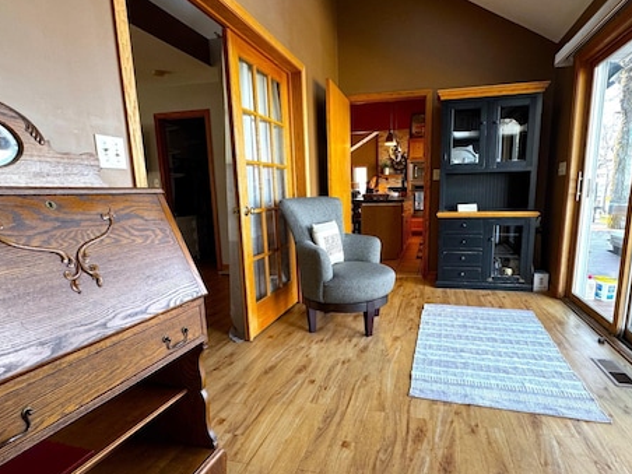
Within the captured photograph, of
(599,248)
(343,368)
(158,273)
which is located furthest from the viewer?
(599,248)

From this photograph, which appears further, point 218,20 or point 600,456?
point 218,20

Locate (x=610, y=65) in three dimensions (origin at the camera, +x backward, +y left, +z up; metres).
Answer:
(-2.62, -2.22, 1.28)

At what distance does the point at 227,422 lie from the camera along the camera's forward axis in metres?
1.60

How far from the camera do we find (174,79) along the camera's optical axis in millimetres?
4271

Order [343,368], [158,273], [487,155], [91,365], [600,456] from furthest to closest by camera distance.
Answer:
1. [487,155]
2. [343,368]
3. [600,456]
4. [158,273]
5. [91,365]

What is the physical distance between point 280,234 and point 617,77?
276cm

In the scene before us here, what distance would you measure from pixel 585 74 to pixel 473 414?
9.30 feet

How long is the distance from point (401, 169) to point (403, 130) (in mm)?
818

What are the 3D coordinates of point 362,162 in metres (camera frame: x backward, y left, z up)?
(-8.67, -1.16, 1.72)

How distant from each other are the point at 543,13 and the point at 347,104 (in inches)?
73.2

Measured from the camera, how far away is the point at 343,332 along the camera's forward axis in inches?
100

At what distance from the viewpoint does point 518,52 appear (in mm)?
3493

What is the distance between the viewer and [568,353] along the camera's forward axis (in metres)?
2.00

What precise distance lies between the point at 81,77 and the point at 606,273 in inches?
138

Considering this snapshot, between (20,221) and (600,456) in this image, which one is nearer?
(20,221)

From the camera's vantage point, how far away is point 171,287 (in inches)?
40.3

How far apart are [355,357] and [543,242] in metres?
2.53

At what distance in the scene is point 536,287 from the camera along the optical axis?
10.7 feet

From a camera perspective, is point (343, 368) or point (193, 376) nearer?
point (193, 376)

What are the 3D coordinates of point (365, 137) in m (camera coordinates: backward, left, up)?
(-8.32, -1.18, 2.22)

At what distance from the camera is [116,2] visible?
133cm

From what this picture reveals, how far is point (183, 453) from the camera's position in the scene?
1185mm
